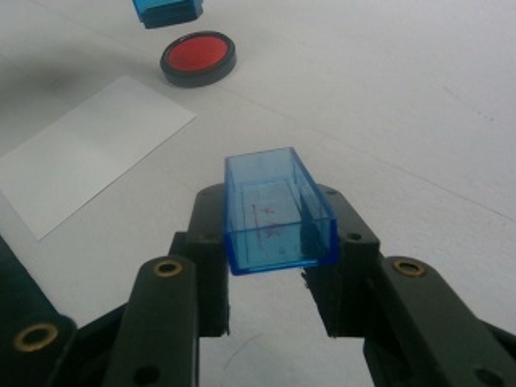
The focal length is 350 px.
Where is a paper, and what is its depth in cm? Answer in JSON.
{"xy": [50, 174], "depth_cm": 26.9}
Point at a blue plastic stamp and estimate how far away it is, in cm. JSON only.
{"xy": [279, 215], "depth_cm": 8.5}
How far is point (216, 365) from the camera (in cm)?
17.0
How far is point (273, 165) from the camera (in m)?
0.124
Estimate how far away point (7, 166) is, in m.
0.284
